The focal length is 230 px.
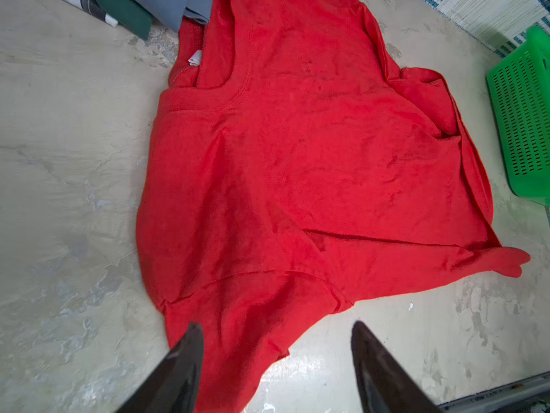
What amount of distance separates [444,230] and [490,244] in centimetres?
12.1

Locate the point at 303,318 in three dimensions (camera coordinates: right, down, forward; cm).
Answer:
(2.6, 9.6, 21.5)

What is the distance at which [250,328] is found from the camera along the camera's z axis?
20.2 centimetres

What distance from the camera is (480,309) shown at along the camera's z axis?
364 mm

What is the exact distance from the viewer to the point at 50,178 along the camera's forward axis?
0.18 metres

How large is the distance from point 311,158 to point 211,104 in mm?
126

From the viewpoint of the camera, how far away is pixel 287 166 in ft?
0.88

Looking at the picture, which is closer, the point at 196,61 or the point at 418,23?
the point at 196,61

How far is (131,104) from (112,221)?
10.4 centimetres

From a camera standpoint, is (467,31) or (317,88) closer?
(317,88)

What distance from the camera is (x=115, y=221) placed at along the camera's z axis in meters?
0.20

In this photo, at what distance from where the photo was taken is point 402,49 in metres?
0.42

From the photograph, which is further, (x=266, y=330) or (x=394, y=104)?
(x=394, y=104)

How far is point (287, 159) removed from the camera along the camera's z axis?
26.8cm

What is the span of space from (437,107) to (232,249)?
0.41 m

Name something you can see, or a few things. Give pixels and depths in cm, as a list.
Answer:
- thin green-edged board (131,17): 21.1 cm

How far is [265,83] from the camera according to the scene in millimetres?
277

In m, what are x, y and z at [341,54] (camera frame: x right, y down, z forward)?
(0.101, -0.215, 0.340)
